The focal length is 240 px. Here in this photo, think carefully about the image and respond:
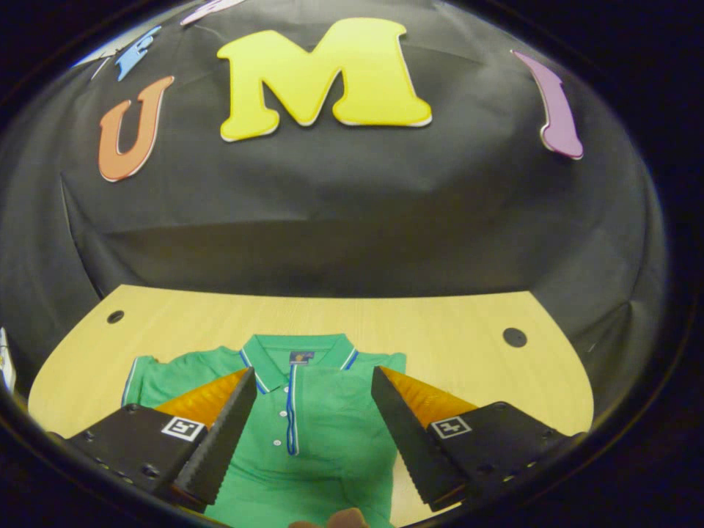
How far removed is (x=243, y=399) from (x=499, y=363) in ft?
1.21

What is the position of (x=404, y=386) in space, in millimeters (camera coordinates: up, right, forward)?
(-77, 33, 114)

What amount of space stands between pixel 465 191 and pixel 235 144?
1.228 ft

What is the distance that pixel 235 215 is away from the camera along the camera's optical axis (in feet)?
1.15

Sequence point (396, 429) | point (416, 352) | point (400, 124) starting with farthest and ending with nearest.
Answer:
point (416, 352), point (400, 124), point (396, 429)

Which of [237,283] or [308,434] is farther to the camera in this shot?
[237,283]

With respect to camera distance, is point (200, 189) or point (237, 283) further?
point (237, 283)

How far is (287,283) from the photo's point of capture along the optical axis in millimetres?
431

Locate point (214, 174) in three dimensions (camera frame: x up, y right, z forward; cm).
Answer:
(17.5, -22.4, 31.9)

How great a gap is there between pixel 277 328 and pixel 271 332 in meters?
0.01

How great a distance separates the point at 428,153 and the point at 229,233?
36.1cm

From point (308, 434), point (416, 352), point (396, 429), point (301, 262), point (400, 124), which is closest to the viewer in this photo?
point (396, 429)

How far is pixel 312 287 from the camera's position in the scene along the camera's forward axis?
0.43 meters

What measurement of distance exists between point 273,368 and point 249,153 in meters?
0.36

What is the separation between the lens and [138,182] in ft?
1.01

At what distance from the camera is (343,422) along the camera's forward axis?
0.21 metres

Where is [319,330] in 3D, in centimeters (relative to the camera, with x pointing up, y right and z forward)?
(-12.3, -5.1, 36.8)

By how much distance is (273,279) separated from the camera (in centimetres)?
42.5

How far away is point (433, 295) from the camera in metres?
0.45

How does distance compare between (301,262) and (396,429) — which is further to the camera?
(301,262)

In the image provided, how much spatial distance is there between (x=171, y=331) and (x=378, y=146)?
498mm

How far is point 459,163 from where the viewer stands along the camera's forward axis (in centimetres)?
30.2

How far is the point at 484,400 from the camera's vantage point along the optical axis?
0.23 m
